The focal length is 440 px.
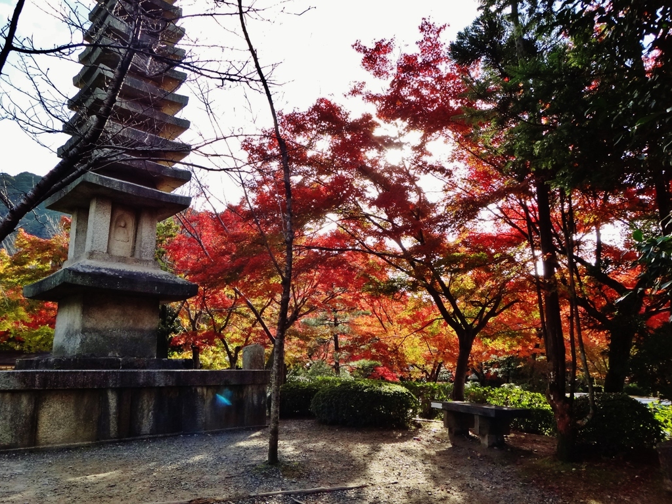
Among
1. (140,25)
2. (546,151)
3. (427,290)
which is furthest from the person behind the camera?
(427,290)

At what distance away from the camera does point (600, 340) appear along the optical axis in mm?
15092

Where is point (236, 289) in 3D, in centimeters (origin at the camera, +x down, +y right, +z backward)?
(94, -251, -1098)

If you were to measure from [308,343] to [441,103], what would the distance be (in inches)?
514

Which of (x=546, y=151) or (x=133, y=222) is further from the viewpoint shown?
(x=133, y=222)

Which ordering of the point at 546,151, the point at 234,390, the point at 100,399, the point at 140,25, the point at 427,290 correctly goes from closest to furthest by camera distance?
the point at 140,25 < the point at 546,151 < the point at 100,399 < the point at 234,390 < the point at 427,290

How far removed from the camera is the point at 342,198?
31.4 feet

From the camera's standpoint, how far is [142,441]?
23.9ft

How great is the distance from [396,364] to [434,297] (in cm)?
571

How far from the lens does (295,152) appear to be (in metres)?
9.17

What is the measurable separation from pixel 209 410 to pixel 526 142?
23.5ft

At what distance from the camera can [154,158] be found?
3.25m

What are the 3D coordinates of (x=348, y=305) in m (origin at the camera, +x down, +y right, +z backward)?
(1.93, 0.45, -15.84)

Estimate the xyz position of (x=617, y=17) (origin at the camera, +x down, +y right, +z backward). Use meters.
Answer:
(-2.63, 3.16, -4.89)

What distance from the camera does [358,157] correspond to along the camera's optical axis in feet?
31.0

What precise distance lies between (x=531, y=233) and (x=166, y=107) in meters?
8.82

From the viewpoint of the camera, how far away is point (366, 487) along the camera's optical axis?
5.35 metres

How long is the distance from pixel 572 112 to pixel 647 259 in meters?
2.50

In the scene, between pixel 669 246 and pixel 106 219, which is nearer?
pixel 669 246

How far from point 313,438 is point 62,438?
419cm

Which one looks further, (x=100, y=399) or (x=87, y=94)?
(x=87, y=94)

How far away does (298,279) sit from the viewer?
1417cm

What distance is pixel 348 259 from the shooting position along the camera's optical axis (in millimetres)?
11516
